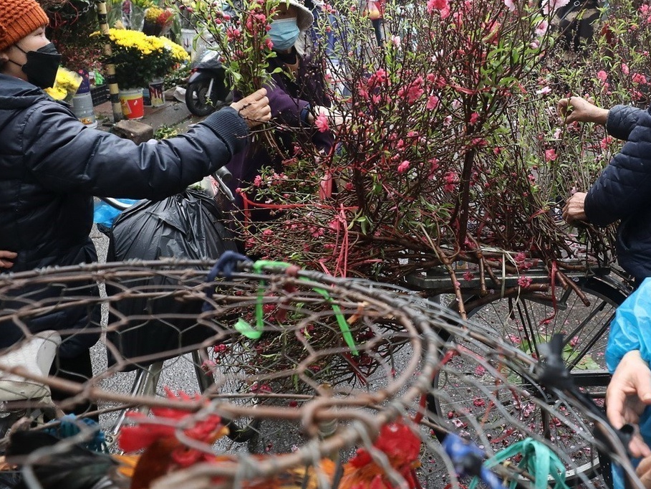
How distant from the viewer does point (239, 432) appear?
8.45ft

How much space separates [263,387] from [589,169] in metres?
1.44

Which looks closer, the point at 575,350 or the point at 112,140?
the point at 112,140

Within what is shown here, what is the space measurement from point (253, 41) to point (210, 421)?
1.29 metres

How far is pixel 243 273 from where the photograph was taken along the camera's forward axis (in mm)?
1287

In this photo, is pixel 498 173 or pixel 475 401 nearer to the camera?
pixel 498 173

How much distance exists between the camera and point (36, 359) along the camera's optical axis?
61.3 inches

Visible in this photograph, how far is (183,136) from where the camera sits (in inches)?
72.7

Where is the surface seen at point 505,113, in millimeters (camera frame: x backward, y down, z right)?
(-2033, -436, 603)

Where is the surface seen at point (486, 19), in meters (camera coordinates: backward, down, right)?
(-1.73, -0.65, 0.46)

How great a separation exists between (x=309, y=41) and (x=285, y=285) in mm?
1694

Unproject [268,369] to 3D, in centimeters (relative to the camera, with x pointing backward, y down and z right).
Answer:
(-209, 38, -16)

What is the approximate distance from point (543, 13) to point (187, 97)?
2.29 meters

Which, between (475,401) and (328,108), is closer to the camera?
(328,108)

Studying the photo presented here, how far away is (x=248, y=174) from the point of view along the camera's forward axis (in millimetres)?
2711

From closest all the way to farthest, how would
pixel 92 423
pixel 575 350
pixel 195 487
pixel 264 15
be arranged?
pixel 195 487
pixel 92 423
pixel 264 15
pixel 575 350

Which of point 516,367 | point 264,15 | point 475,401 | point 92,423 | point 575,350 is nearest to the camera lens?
point 516,367

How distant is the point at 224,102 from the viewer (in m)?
2.66

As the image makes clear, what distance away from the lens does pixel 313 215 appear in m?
1.97

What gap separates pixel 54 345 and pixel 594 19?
15.8 ft

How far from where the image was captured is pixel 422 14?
2243 millimetres

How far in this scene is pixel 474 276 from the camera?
1967 millimetres

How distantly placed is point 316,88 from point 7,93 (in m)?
1.14
